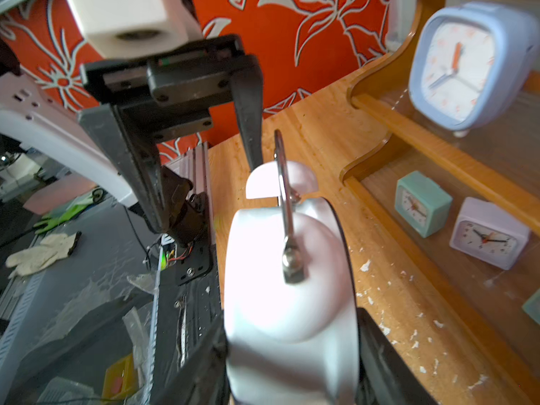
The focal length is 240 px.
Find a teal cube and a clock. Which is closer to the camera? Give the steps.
Teal cube: at (422, 201), depth ≈ 29.4 cm
Clock: at (489, 234), depth ≈ 25.5 cm
Compare the depths: 25.5 < 29.4
Answer: clock
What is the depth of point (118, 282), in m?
0.494
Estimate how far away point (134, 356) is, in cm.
38.1
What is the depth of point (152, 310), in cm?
42.3
